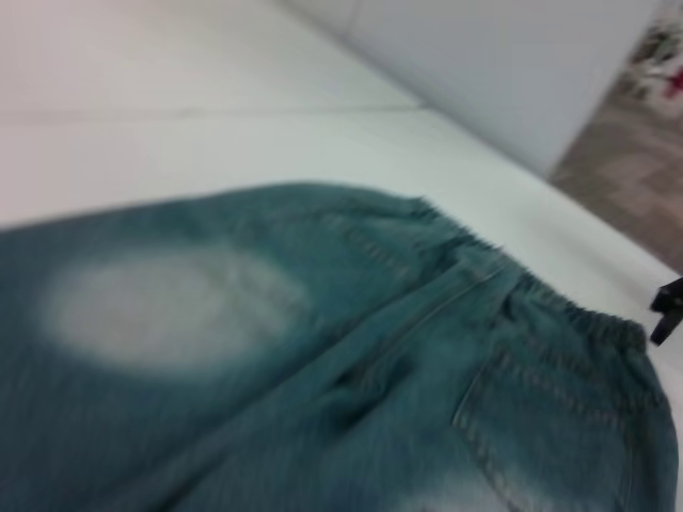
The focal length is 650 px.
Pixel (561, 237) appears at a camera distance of 73.3 centimeters.
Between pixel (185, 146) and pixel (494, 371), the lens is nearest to pixel (494, 371).
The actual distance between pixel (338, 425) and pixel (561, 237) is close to 49.2 centimeters.
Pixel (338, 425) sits 32.4 centimeters from the camera.
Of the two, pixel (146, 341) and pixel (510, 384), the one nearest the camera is pixel (146, 341).
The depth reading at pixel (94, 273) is 34.9 centimeters.
